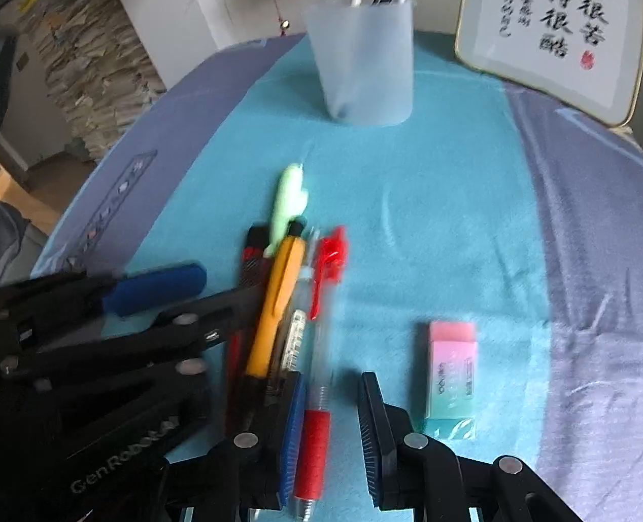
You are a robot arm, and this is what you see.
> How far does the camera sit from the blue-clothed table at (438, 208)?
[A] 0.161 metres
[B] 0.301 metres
[A] 0.161 metres
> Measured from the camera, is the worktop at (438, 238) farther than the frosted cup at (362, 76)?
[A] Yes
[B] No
[B] No
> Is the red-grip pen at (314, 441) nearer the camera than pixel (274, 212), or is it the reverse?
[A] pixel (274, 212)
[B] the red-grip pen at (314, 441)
[B] the red-grip pen at (314, 441)
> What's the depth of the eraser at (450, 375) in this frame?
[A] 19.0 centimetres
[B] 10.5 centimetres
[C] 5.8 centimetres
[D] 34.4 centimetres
[B] 10.5 centimetres
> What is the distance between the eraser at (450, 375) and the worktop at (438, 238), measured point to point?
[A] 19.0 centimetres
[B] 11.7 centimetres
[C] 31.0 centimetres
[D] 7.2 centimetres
[D] 7.2 centimetres
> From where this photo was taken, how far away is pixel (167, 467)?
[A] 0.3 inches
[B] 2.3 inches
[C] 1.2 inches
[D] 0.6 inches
[B] 2.3 inches
